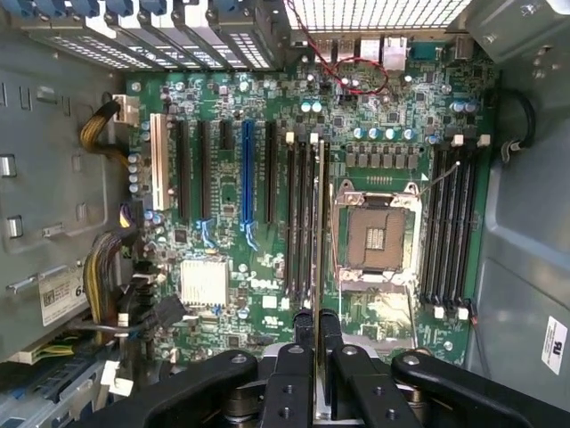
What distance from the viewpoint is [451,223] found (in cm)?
30.4

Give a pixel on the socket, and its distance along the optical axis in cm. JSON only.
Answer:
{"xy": [376, 239], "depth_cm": 31.4}

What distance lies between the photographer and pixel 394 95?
0.962ft

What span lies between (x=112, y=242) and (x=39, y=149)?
8.0cm

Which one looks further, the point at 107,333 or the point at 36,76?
the point at 107,333

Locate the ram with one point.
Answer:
(321, 222)

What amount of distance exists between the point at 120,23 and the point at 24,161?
10.8 centimetres

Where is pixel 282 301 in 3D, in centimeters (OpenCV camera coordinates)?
(-0.2, 7.9, 33.1)

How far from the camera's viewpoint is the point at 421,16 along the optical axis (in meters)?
0.227

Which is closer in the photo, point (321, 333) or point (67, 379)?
point (321, 333)

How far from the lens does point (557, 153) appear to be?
0.212 m

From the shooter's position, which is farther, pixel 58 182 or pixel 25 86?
pixel 58 182

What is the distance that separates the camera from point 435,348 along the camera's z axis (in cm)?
32.5

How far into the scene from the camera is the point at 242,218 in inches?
12.62

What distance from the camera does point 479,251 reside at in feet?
1.005

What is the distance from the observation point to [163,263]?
34.6 cm

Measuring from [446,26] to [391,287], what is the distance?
8.24 inches

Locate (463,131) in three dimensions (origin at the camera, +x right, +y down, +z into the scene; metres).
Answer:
(0.149, -0.072, 0.289)

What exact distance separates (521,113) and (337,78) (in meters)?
0.141
